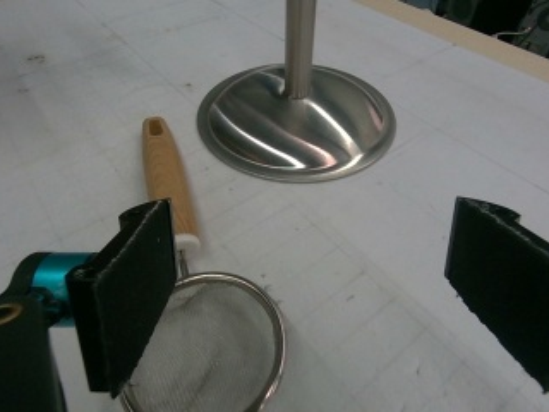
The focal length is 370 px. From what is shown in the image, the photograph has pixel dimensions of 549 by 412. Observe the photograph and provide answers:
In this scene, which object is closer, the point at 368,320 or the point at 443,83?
the point at 368,320

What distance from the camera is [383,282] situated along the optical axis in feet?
0.614

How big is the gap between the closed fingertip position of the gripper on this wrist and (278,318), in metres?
0.072

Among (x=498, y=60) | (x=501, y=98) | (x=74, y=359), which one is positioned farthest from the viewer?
(x=498, y=60)

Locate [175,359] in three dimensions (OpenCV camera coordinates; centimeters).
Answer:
(-4.3, 6.7, 16.2)

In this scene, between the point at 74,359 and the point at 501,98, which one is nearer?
the point at 74,359

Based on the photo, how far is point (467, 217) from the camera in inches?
3.56

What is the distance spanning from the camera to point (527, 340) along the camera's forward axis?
73 mm

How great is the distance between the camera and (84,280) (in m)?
0.062

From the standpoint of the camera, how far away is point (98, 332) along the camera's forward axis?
0.063m

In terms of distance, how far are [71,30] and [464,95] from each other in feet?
1.273

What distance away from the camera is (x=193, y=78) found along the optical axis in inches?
12.64

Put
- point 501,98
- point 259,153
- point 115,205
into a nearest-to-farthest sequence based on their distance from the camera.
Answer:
point 115,205
point 259,153
point 501,98

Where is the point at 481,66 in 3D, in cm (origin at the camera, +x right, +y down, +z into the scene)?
(18.4, -12.5, 33.2)

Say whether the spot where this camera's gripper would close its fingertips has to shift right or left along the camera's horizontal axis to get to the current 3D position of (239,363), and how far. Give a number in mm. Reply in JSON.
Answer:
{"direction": "left", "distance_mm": 23}

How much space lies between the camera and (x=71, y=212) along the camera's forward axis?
21.9 centimetres

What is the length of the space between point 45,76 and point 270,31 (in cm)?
21.6

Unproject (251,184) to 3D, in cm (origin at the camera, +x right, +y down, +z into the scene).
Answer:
(-1.5, -1.3, 23.4)

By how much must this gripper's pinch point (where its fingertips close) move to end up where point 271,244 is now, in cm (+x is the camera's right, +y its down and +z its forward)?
(-1.0, 1.5, 9.1)

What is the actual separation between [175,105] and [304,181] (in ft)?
0.428

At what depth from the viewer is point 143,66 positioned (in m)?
0.336

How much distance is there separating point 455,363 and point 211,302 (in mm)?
112

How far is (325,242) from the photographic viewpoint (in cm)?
20.4

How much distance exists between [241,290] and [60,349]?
0.278 ft

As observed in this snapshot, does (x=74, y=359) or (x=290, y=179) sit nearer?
(x=74, y=359)

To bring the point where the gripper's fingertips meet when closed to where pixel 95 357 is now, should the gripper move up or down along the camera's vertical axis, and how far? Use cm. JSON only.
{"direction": "down", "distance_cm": 2.0}

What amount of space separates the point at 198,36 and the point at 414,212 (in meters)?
0.283
